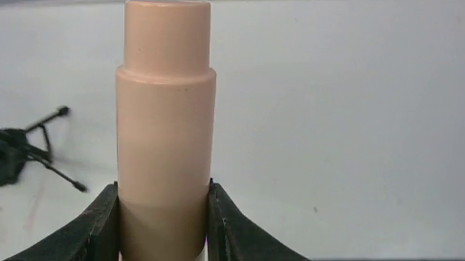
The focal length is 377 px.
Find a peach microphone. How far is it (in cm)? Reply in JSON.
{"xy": [164, 139], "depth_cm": 11.1}
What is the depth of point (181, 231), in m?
0.124
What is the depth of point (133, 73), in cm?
10.9
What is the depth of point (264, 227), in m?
0.470
